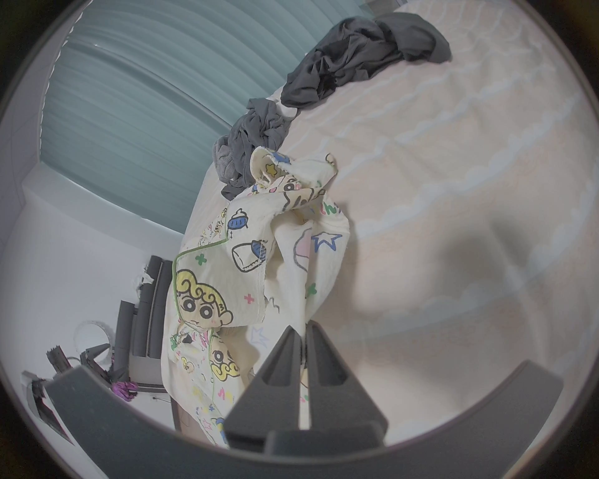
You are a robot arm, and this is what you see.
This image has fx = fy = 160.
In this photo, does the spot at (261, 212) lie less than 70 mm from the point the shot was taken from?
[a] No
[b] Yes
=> a
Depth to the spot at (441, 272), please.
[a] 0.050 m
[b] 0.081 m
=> b
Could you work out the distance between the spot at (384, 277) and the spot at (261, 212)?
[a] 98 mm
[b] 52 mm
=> a
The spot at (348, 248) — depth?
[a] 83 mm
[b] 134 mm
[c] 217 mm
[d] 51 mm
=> b
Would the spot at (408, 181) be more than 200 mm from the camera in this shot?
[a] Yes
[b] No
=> b
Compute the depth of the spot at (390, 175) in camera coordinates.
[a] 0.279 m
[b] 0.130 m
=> b
